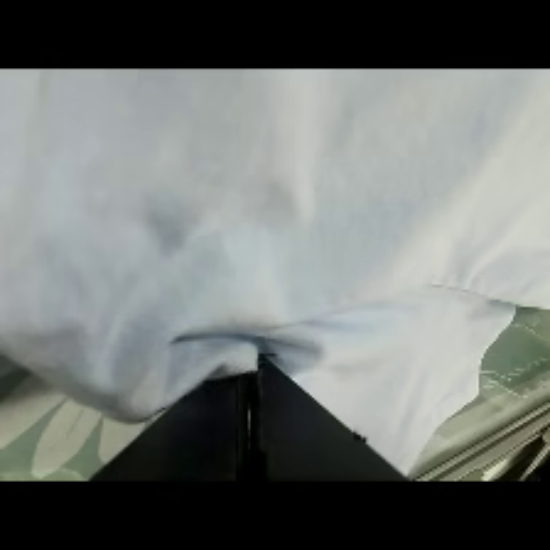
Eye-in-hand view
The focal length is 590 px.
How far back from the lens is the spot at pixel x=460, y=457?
0.422 meters
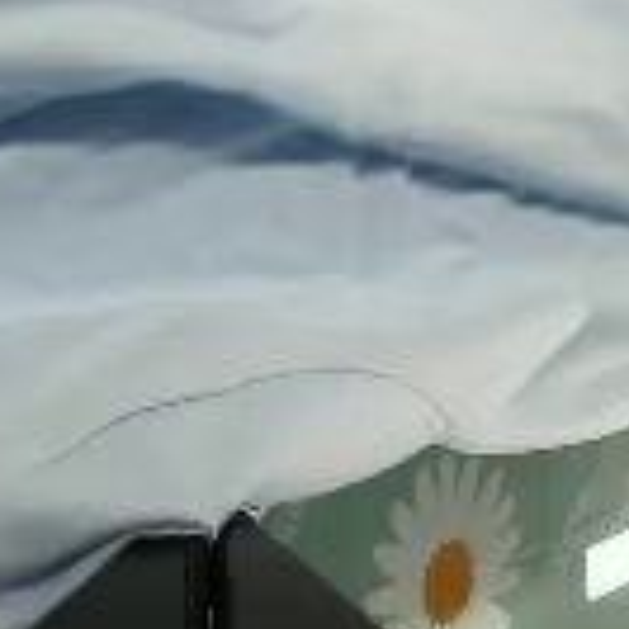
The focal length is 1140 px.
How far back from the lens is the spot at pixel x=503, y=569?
0.566 meters
